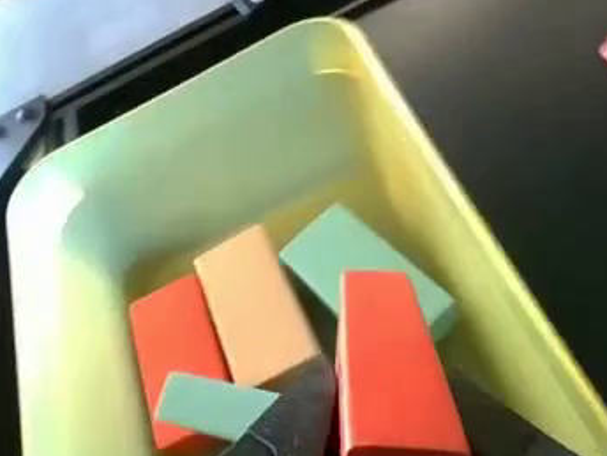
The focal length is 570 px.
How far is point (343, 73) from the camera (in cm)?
20.1
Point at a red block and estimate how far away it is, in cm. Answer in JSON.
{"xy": [404, 453], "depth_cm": 6.4}
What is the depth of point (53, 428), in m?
0.165
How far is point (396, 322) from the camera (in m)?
0.092
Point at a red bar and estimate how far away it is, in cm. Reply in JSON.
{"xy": [170, 319], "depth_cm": 21.3}
